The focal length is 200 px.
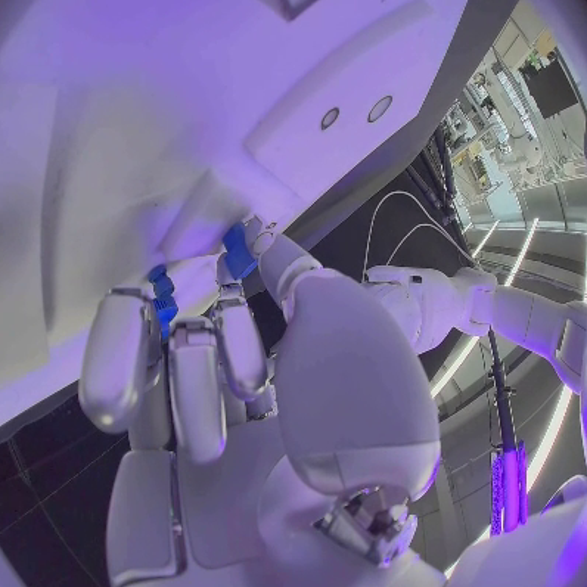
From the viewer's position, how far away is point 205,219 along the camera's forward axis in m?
0.100

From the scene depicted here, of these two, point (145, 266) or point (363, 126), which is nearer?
point (145, 266)

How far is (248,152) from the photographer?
0.087m

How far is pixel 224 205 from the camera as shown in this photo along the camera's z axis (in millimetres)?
106

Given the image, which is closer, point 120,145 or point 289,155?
point 120,145

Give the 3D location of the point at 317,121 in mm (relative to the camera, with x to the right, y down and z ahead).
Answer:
(14, -74, 92)

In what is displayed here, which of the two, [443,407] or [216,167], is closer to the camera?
[216,167]

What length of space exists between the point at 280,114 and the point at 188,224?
64 millimetres

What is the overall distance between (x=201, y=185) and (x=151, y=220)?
2.7 centimetres

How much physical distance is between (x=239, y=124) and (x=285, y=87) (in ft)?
0.075

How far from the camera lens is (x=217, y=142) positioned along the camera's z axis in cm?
6.8

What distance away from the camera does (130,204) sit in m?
0.058

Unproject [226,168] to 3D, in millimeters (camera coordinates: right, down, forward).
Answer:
(-32, -48, 85)

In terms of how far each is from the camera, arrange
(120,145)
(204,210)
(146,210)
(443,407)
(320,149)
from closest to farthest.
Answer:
(120,145) → (146,210) → (204,210) → (320,149) → (443,407)

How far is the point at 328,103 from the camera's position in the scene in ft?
0.271

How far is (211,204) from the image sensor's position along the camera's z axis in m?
0.095

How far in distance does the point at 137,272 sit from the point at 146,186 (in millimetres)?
56

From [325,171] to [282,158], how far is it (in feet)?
0.237

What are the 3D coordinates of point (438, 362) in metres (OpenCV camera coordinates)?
(1.013, 0.369, 1.145)

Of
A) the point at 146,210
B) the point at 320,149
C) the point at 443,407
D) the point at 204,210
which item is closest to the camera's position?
the point at 146,210

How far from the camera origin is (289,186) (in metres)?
0.138

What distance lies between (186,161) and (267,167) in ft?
0.154

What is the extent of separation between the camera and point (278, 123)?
78 mm
